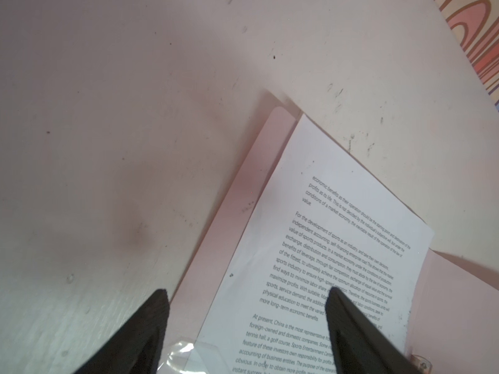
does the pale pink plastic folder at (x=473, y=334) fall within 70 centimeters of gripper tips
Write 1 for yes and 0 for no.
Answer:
1
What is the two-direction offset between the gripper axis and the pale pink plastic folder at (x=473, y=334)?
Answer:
31.5 centimeters to the right, 21.2 centimeters down
